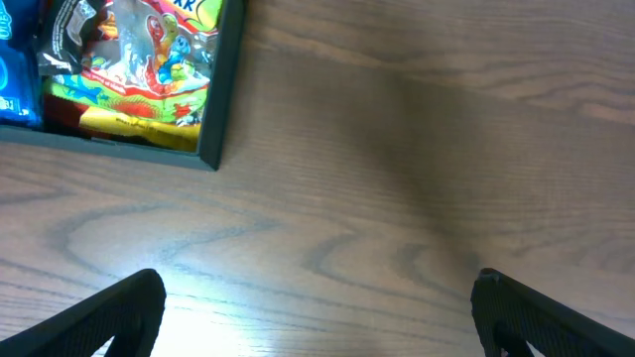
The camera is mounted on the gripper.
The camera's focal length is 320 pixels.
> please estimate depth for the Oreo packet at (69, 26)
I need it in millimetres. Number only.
254
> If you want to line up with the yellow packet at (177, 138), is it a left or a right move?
left
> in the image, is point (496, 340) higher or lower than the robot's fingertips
lower
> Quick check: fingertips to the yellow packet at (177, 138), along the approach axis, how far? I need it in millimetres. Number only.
208
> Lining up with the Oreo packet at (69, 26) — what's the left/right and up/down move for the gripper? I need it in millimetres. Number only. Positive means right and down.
[-196, -75]
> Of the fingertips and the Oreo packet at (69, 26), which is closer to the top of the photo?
the Oreo packet at (69, 26)
